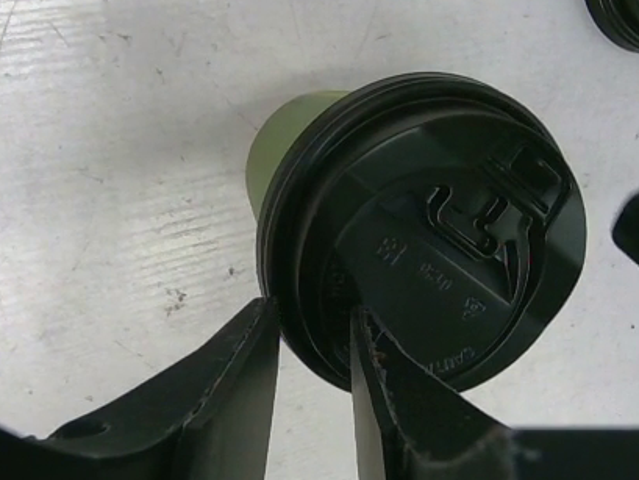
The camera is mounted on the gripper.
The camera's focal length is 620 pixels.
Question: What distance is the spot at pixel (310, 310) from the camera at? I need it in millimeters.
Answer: Roughly 149 millimeters

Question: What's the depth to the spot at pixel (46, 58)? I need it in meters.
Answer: Roughly 0.219 meters

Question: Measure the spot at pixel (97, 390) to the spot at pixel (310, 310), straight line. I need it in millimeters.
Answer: Roughly 155 millimeters

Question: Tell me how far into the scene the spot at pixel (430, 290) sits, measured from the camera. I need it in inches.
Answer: Roughly 6.1 inches

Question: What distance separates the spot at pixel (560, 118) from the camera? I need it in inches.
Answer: Roughly 11.4 inches

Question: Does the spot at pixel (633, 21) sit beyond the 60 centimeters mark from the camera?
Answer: No

